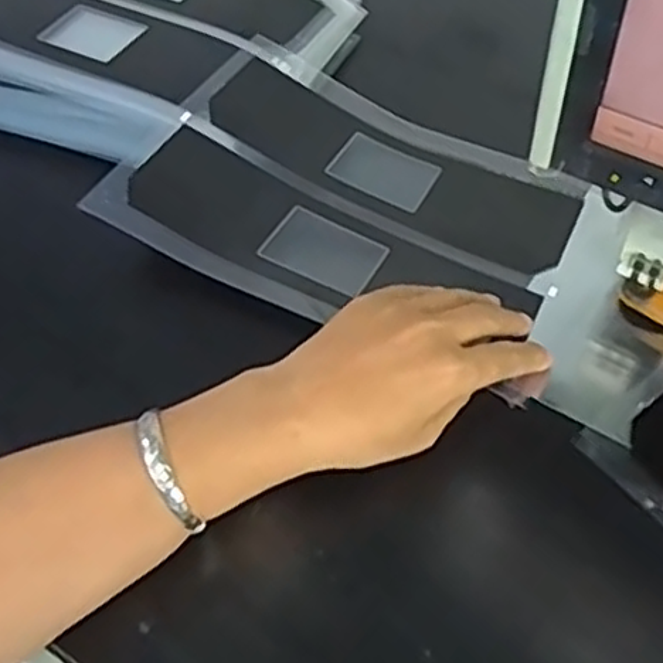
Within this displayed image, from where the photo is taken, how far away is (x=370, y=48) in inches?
41.77

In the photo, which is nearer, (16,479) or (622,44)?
(622,44)

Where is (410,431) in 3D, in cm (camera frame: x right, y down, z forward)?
(3.9, 4.6, 44.9)

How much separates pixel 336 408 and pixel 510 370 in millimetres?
100

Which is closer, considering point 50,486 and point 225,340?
point 50,486

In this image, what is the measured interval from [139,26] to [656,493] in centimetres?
48.0

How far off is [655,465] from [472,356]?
19.4cm

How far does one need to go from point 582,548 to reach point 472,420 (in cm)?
9.6

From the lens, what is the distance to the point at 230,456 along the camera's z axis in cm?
42.2

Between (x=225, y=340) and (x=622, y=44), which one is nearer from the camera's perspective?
(x=622, y=44)

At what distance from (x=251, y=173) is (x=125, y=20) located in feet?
0.593

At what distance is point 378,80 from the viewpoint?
108.7cm

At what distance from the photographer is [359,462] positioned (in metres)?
0.446

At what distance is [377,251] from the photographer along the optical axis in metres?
0.551

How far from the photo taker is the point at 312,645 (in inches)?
16.89

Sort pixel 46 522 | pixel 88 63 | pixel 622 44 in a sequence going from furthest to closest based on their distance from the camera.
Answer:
1. pixel 88 63
2. pixel 46 522
3. pixel 622 44

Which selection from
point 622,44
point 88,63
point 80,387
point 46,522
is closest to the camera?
point 622,44

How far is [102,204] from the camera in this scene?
53.5 centimetres

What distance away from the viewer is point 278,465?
0.433m

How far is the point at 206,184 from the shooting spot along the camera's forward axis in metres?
0.559

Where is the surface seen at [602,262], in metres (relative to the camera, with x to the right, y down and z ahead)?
(0.170, -0.045, 0.552)

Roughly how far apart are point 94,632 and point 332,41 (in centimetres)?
44.4

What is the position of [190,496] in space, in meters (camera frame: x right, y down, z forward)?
(-0.064, 0.072, 0.425)
